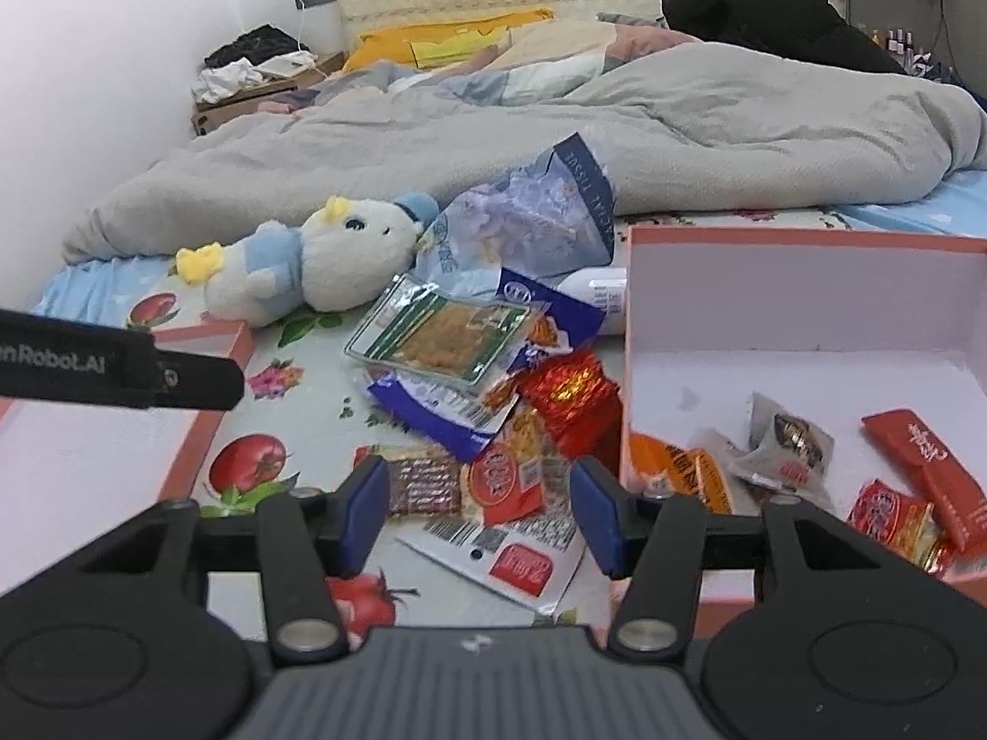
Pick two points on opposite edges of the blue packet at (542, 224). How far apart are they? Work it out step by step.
Physical size ≈ 19.2 cm
Endpoints: (433, 281), (612, 188)
Apparent size = √((612 − 433)² + (281 − 188)²) = 202 px
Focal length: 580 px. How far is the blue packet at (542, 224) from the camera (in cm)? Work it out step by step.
Distance from the camera = focal length × physical size ÷ apparent size = 580 × 19.2 ÷ 202 = 55.1 cm
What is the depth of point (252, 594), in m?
0.328
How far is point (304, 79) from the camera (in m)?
1.724
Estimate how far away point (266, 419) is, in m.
0.475
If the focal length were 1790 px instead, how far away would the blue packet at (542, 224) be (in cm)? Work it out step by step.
Distance from the camera = focal length × physical size ÷ apparent size = 1790 × 19.2 ÷ 202 = 170.1 cm
